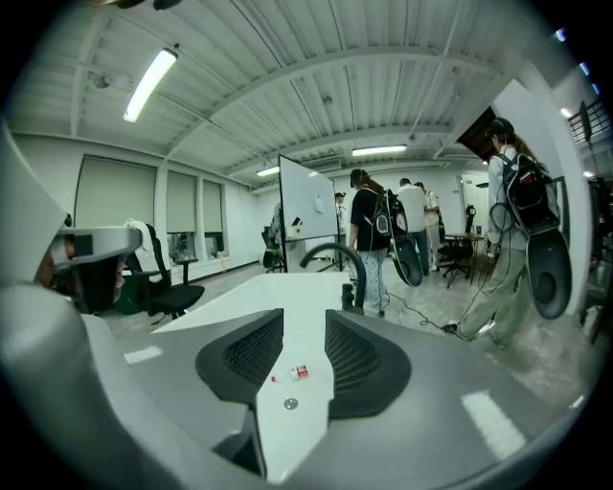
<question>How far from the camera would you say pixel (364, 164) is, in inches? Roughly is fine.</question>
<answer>It's roughly 133 in from the lens.</answer>
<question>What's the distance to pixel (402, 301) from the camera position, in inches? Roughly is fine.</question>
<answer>57 in, roughly.</answer>
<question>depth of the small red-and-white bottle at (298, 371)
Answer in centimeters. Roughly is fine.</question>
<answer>About 60 cm from the camera.</answer>
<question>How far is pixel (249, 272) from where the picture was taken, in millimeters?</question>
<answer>It's roughly 3543 mm from the lens.</answer>
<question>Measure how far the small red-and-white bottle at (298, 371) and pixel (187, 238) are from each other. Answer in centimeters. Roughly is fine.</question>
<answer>approx 356 cm</answer>
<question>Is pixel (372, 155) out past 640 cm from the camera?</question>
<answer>No</answer>
